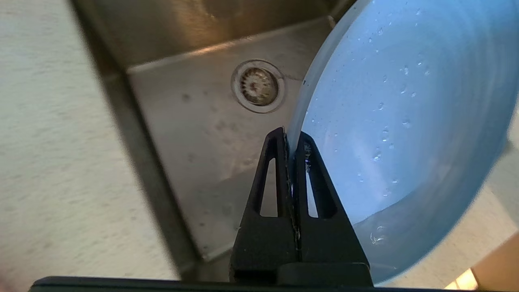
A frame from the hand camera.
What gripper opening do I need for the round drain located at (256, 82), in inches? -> 4.7
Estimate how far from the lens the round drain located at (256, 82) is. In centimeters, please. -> 57.8
